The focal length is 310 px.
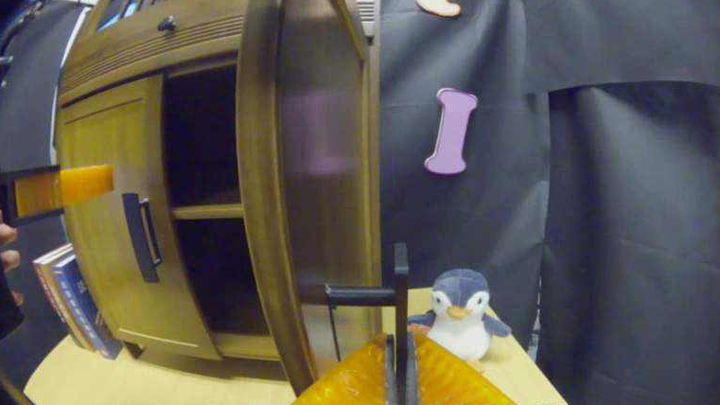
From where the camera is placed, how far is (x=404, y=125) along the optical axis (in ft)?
2.855

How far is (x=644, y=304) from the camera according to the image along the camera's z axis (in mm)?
358

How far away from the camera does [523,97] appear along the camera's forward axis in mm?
826

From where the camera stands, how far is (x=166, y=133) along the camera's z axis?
1.083ft

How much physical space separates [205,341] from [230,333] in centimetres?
10.7

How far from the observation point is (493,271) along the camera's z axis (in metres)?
0.953

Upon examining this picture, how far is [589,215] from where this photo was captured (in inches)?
22.00

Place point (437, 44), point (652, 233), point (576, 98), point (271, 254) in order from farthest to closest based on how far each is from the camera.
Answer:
point (437, 44)
point (576, 98)
point (652, 233)
point (271, 254)

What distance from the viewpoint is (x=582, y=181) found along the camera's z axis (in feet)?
1.931

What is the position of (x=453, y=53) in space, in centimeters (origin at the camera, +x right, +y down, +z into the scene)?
(28.0, -54.0, 82.0)

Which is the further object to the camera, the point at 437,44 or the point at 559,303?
the point at 437,44

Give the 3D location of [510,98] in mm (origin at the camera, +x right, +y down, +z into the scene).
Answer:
(470, -386, 834)

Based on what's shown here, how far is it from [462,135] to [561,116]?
0.311 metres

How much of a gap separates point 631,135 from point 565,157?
0.897ft

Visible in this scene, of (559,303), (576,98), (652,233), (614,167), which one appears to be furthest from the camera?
(559,303)

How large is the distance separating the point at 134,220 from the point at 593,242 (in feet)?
2.867

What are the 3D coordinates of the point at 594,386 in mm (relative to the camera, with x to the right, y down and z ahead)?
(551, 502, 430)

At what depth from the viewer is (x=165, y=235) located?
1.177ft

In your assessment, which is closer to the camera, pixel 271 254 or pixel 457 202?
pixel 271 254

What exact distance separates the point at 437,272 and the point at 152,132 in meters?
0.923

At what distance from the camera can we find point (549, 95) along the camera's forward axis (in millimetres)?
715

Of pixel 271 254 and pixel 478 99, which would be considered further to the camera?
pixel 478 99

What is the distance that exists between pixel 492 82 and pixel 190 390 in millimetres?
1216
